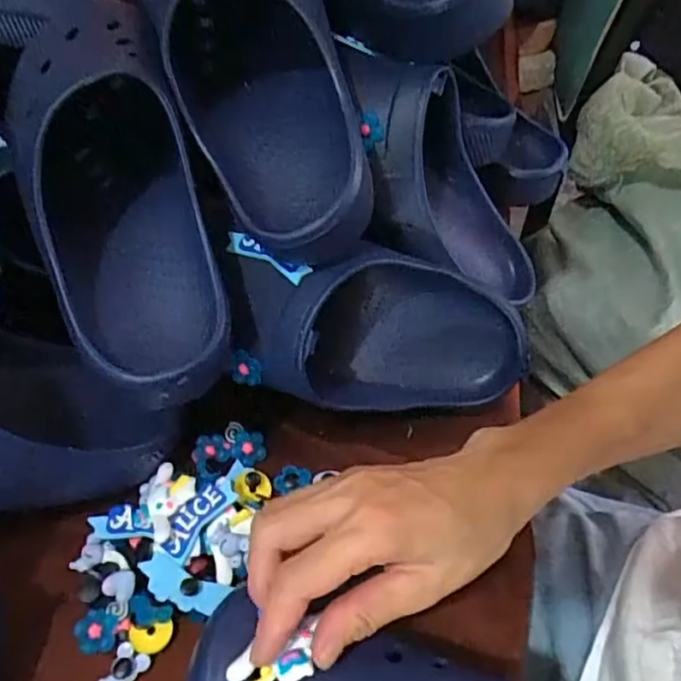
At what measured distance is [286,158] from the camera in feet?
1.222

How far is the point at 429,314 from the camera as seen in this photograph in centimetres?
42.9

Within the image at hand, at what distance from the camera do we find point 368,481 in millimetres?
278

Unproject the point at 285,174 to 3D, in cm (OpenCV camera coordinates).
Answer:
(-3.3, -10.0, 36.9)

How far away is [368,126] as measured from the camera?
42.0 centimetres

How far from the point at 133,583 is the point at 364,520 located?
0.575 feet

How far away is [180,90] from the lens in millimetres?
352

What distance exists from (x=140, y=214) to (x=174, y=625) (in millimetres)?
253

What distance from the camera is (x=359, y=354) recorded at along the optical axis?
43.6 cm

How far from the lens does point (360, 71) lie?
44.8 centimetres

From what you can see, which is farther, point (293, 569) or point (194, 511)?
point (194, 511)

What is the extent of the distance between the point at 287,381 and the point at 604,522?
31.0 centimetres

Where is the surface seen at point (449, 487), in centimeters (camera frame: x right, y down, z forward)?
(5.0, 6.8, 28.5)

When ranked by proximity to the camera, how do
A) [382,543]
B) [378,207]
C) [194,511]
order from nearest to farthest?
[382,543] < [194,511] < [378,207]

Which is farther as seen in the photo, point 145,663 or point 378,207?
point 378,207

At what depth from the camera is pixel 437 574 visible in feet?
0.899

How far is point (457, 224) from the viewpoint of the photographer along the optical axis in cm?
47.6

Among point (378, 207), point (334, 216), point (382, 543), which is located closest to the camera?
point (382, 543)

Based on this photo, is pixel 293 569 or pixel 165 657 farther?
pixel 165 657

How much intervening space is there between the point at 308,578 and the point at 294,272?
18.3 centimetres

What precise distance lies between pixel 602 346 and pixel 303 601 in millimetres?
578

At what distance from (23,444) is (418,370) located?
252mm

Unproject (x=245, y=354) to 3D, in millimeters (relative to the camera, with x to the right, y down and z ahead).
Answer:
(-60, 9, 385)
